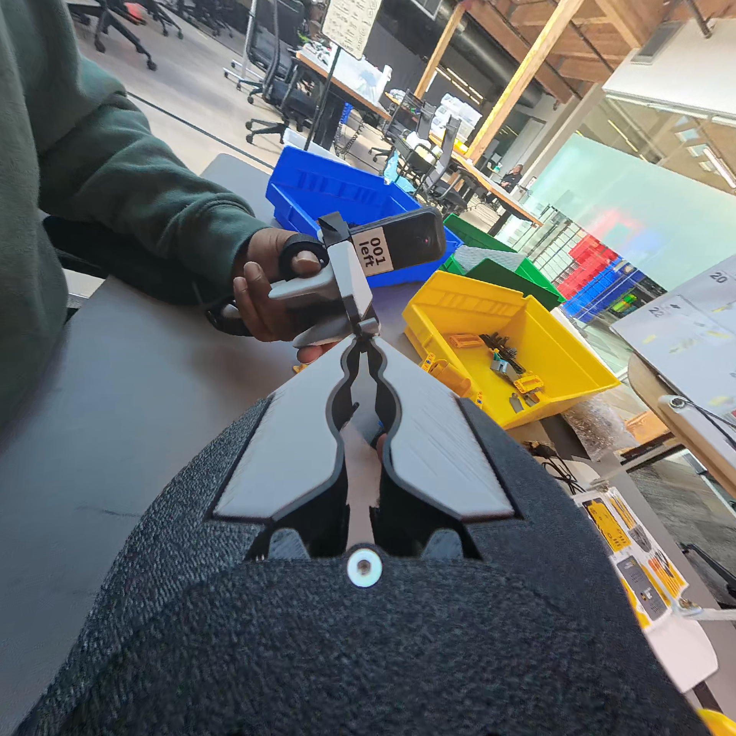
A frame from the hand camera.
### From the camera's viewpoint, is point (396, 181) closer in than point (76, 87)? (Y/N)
N

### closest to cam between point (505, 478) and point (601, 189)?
point (505, 478)

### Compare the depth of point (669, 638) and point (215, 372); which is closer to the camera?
point (215, 372)

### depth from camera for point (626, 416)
approx. 110 inches

